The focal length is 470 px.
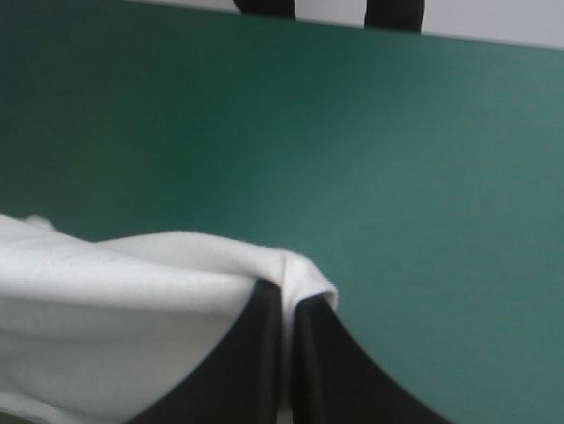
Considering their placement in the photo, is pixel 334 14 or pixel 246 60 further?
pixel 334 14

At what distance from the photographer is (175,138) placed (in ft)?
1.690

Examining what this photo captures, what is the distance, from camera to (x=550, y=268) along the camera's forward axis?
434 millimetres

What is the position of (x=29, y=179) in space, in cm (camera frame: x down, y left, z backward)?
(-3.6, 27.3, -50.8)

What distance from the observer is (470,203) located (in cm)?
46.3

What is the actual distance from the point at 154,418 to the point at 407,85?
50.8 cm

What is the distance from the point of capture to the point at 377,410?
67 millimetres

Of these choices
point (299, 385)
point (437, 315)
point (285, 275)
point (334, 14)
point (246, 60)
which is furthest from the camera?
point (334, 14)

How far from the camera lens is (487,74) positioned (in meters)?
0.513

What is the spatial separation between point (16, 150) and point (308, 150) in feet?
1.068

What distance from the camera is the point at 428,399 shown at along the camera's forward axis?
1.318ft

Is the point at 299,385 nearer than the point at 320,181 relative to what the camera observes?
Yes

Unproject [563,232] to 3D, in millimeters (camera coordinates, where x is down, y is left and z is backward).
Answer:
(19, -265, -445)

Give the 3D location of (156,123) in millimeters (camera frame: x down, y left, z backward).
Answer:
(-100, 142, -524)

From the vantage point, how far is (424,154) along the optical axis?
1.596 ft

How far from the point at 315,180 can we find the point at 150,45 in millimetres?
271

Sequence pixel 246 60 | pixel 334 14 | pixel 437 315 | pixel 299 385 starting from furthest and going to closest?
pixel 334 14 > pixel 246 60 > pixel 437 315 > pixel 299 385

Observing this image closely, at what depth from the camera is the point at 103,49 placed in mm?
567

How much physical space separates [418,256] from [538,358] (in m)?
0.126

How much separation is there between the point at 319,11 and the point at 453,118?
117.8 centimetres

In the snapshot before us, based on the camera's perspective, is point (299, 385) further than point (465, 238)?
No

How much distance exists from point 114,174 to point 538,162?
440 millimetres

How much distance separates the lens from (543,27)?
1.395 metres
